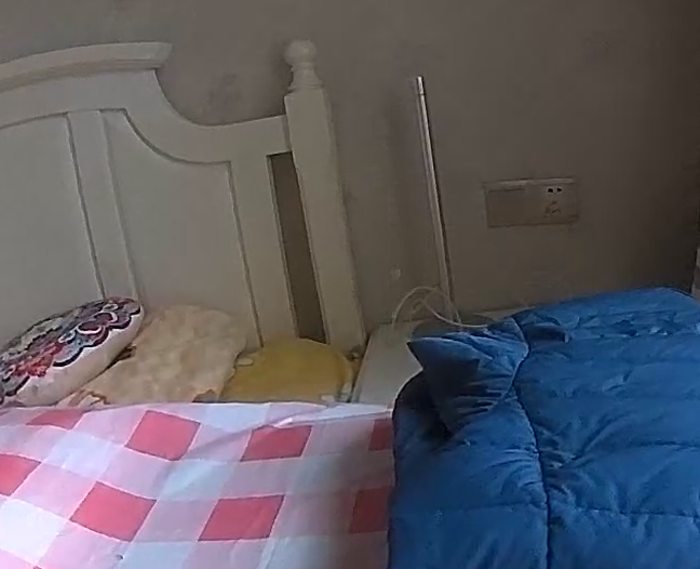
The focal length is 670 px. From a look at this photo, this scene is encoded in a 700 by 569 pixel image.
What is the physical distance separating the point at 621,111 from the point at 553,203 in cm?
21.4

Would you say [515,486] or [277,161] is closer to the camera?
[515,486]

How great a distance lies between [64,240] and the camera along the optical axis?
1274mm

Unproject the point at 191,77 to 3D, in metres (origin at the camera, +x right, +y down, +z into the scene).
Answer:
(-0.302, -0.393, 1.196)

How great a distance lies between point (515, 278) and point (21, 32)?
44.39 inches

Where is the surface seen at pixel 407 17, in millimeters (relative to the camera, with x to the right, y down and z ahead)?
(86, -479, 1128)

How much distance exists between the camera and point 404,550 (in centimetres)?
23.9

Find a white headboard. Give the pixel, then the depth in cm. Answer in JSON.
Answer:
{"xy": [64, 223], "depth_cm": 126.6}

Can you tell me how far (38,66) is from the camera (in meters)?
1.17

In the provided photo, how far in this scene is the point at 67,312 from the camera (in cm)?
118.7

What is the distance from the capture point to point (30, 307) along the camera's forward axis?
1.32m

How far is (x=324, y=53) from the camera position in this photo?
3.806 ft

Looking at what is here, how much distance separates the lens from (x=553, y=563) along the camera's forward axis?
0.22 meters

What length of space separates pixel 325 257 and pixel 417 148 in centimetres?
25.4

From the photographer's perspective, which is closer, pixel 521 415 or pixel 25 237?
pixel 521 415

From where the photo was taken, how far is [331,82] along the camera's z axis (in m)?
1.17

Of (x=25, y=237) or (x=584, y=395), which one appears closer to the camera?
(x=584, y=395)

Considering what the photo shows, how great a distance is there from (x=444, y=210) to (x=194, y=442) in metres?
0.75
